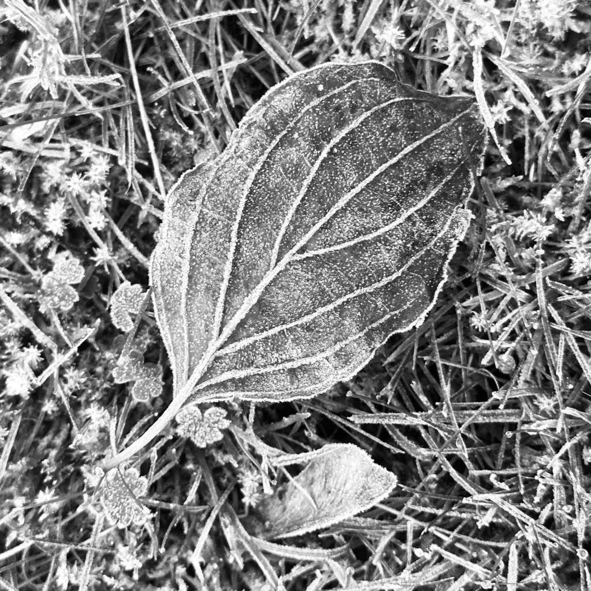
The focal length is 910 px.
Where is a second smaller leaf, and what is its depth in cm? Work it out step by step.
Position in the image: (324, 492)
Edges: (255, 532), (379, 466)
Span in pixels = sqrt((379 - 255)^2 + (532 - 466)^2) = 140 px
True span ≈ 2.5 cm
Distance = focal length * true span / span in pixels = 910 * 2.5 / 140 = 16.2 cm
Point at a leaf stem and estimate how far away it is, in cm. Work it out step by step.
Position in the image: (147, 434)
Edges: (105, 471), (190, 391)
Span in pixels = sqrt((190 - 105)^2 + (471 - 391)^2) = 117 px
True span ≈ 2.0 cm
Distance = focal length * true span / span in pixels = 910 * 2.0 / 117 = 15.6 cm
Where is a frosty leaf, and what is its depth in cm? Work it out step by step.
Position in the image: (312, 236)
Edges: (105, 464), (436, 97)
Span in pixels = sqrt((436 - 105)^2 + (464 - 97)^2) = 494 px
True span ≈ 8.1 cm
Distance = focal length * true span / span in pixels = 910 * 8.1 / 494 = 14.9 cm
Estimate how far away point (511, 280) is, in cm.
15.9
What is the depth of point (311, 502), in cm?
16.1
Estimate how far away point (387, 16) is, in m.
0.16
